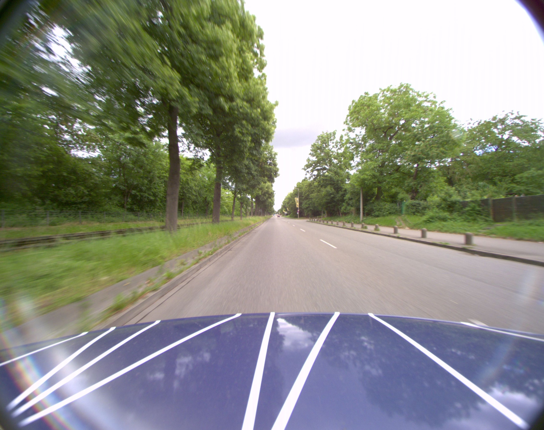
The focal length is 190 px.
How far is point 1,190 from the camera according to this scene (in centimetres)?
1376

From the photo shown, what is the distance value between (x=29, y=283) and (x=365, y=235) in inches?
651

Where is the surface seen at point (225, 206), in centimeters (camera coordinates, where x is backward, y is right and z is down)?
(-7375, -1849, -404)

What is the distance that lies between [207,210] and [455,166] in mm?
54159

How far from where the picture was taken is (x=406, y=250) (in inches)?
349

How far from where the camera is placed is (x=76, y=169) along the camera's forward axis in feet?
56.6

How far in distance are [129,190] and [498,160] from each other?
58922 millimetres

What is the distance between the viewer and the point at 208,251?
7.80 meters

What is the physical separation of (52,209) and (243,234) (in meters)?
16.9

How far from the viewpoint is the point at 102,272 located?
380 centimetres

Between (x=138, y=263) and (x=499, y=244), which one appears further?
(x=499, y=244)

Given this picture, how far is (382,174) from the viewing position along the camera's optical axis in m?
26.8

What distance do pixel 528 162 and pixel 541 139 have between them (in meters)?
4.54

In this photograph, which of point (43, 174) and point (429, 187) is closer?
point (43, 174)

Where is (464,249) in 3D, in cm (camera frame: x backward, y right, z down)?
(-824, 828, 139)

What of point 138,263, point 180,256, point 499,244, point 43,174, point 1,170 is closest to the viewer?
point 138,263

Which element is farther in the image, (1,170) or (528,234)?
(1,170)

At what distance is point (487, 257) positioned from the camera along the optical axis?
6939mm

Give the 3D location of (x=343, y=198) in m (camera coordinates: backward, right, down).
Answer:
(-37.06, 13.71, -3.62)

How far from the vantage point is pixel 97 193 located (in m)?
20.3

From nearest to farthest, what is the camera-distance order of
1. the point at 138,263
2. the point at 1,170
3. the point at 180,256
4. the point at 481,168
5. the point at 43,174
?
the point at 138,263, the point at 180,256, the point at 1,170, the point at 43,174, the point at 481,168

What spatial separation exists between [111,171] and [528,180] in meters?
42.8

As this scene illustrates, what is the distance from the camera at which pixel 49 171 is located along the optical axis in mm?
16590
